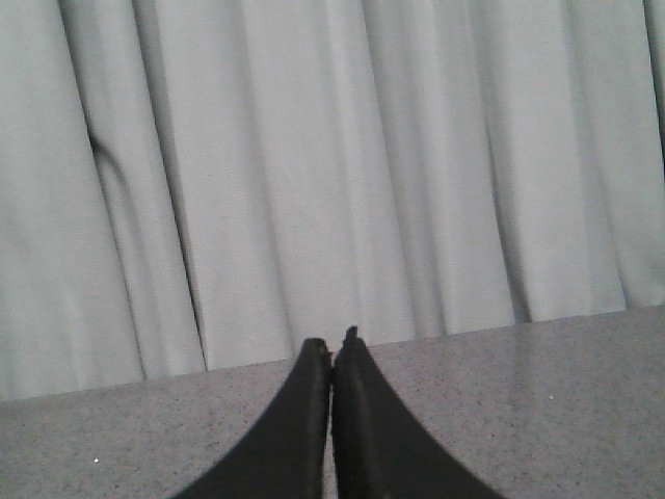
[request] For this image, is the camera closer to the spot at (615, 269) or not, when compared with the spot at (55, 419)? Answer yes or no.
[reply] No
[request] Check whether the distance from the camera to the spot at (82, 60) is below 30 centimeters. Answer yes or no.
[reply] No
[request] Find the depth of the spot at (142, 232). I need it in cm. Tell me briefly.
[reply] 59.7 centimeters from the camera.
